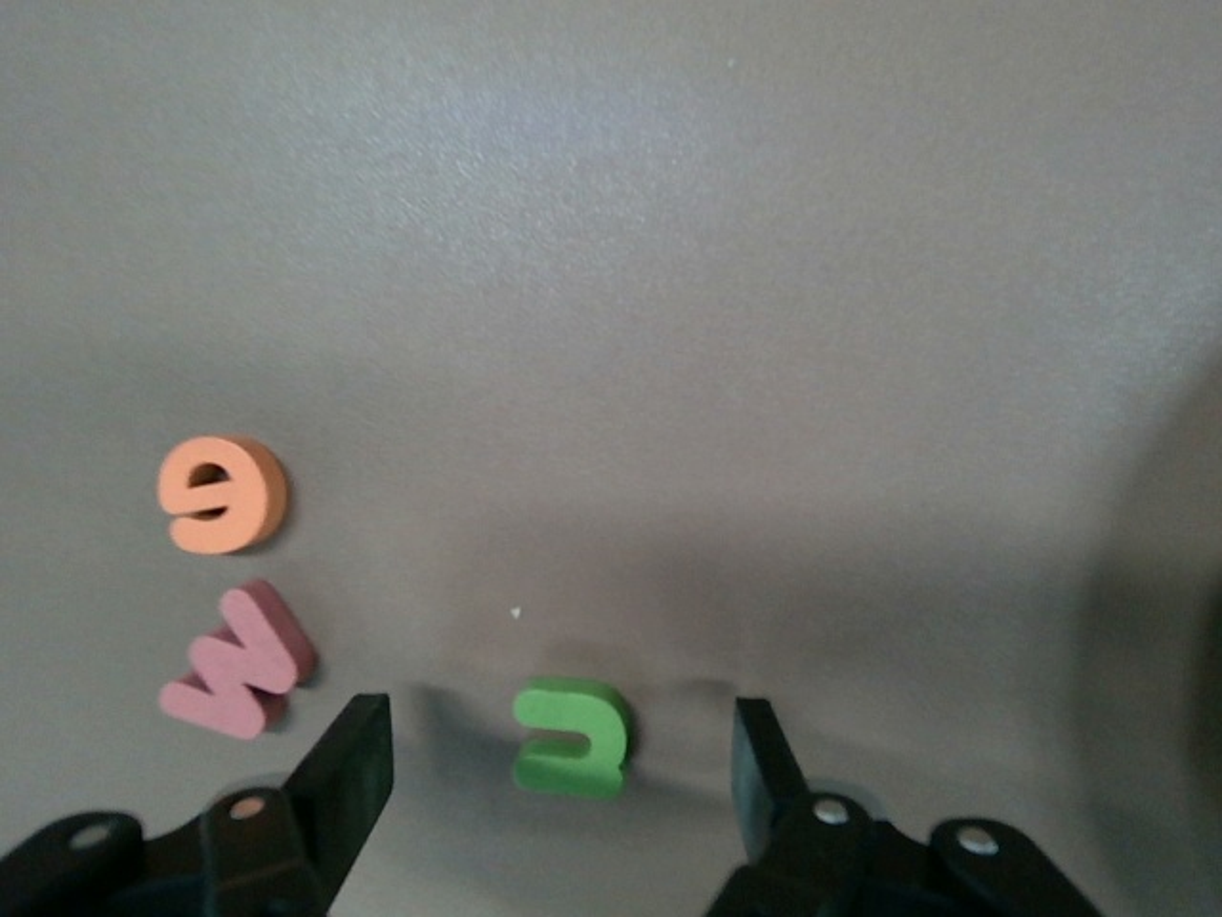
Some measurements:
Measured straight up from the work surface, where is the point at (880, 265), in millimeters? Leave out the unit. 0
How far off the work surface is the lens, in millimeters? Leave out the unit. 153
